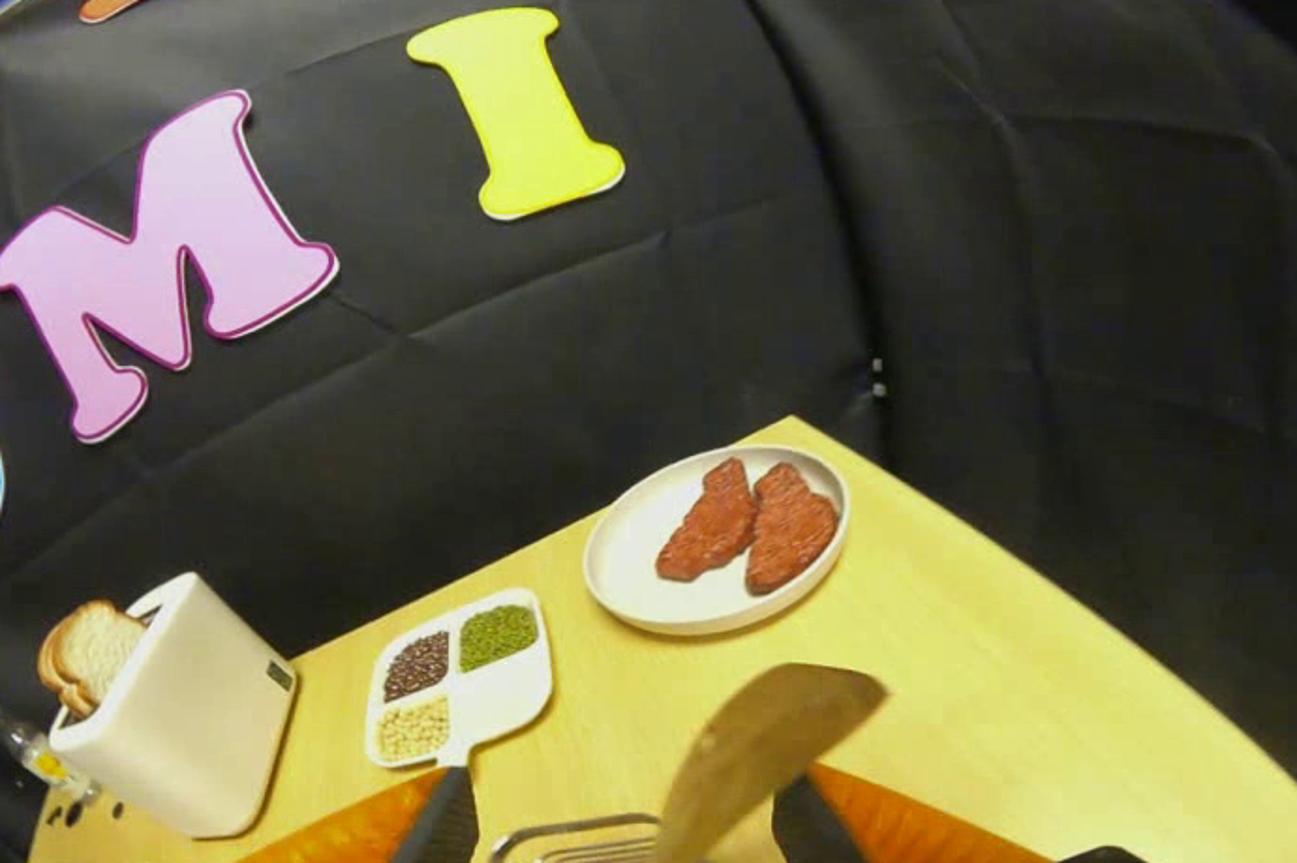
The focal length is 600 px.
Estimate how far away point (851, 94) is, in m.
0.523
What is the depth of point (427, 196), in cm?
53.3
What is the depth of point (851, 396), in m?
0.819
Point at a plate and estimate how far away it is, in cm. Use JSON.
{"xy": [674, 608], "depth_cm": 41.1}
